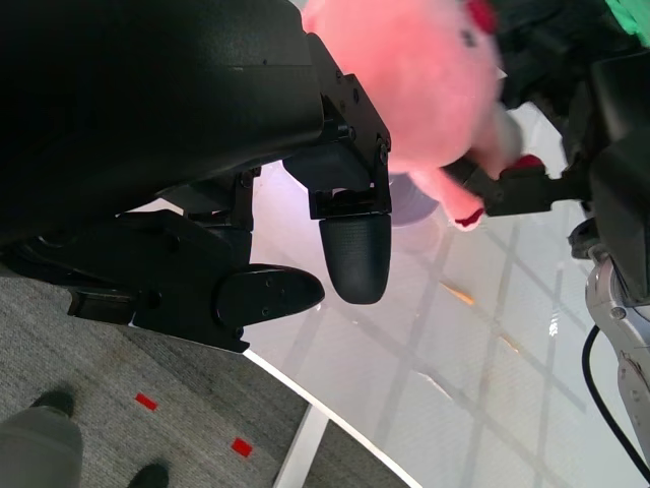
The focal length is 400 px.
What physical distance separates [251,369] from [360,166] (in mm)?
920

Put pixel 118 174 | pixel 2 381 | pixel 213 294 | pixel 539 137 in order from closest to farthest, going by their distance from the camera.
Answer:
pixel 118 174 < pixel 213 294 < pixel 539 137 < pixel 2 381

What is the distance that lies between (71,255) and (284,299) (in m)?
0.057

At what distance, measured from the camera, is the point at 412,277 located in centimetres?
35.4

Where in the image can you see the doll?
[406, 81]

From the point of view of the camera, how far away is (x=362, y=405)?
0.290m

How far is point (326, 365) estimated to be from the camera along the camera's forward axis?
0.926ft

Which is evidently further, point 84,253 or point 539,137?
point 539,137

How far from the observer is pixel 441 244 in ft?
1.270

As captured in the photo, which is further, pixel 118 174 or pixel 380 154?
pixel 380 154

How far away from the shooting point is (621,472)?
0.441 metres

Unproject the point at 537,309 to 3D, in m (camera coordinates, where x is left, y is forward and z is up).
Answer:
(-0.231, 0.445, -0.073)

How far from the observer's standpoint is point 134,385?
2.673 ft

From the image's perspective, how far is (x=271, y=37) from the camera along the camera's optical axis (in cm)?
6.4

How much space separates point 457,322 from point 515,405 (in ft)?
0.333

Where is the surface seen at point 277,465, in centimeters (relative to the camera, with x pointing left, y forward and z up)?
(12.1, 92.0, -50.9)

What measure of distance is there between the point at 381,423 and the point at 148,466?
2.312 ft

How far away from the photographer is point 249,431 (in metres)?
0.906
